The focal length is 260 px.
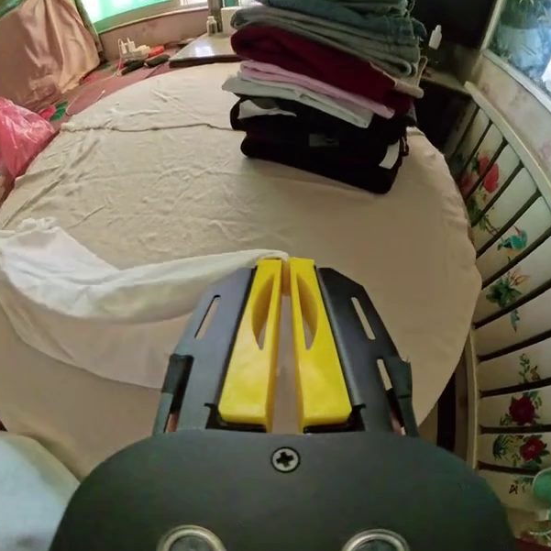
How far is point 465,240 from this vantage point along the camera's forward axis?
447 millimetres

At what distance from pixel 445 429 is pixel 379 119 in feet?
4.212

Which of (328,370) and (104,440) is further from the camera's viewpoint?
(104,440)

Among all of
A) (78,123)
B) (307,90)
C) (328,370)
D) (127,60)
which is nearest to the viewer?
(328,370)

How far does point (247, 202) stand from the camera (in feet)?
1.582

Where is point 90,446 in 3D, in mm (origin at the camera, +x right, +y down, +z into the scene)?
(-290, 268, 287)

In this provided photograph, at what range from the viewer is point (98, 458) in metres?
0.280

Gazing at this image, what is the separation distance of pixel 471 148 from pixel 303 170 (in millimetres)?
935

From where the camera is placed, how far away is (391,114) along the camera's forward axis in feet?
1.200

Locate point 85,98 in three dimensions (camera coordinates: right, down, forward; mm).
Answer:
(-1056, -952, 974)

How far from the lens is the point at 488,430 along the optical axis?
0.615 metres

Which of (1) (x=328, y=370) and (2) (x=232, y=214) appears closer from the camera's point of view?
(1) (x=328, y=370)

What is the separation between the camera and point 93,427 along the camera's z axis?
30.1cm

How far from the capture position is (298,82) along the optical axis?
384 millimetres

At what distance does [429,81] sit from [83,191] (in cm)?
129.9

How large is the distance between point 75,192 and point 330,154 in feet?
2.008

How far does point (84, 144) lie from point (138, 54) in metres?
1.048

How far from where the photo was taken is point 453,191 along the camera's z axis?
1.674ft

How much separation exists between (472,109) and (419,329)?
113.1 cm

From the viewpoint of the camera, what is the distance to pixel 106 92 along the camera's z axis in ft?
3.149

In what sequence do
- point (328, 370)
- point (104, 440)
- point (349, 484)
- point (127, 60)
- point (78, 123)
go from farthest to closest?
1. point (127, 60)
2. point (78, 123)
3. point (104, 440)
4. point (328, 370)
5. point (349, 484)

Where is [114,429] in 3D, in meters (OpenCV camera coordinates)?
(-0.243, 0.233, 0.303)
